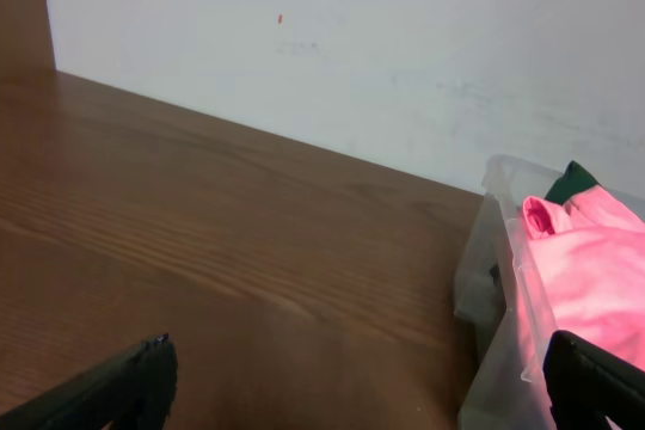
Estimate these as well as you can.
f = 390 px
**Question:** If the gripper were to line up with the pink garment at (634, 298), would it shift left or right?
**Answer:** right

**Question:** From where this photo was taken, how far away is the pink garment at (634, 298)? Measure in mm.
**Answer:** 209

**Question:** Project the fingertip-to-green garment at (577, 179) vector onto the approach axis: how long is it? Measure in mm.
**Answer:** 242

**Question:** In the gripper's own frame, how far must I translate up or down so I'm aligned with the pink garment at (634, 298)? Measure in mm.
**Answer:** 60 down

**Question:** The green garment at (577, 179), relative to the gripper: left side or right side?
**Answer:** right

